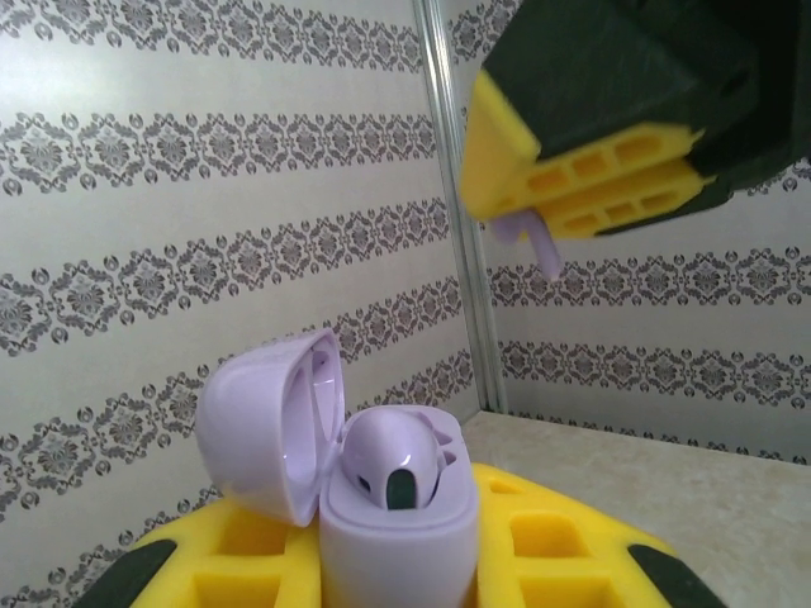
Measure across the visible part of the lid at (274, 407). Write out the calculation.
True span ≈ 2.5 cm
Edge pixels: (241, 501), (301, 336)
Apparent span = √((301 - 241)² + (501 - 336)²) = 176 px
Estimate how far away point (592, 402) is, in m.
0.79
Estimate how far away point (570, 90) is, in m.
0.12
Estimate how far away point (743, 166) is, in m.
0.13
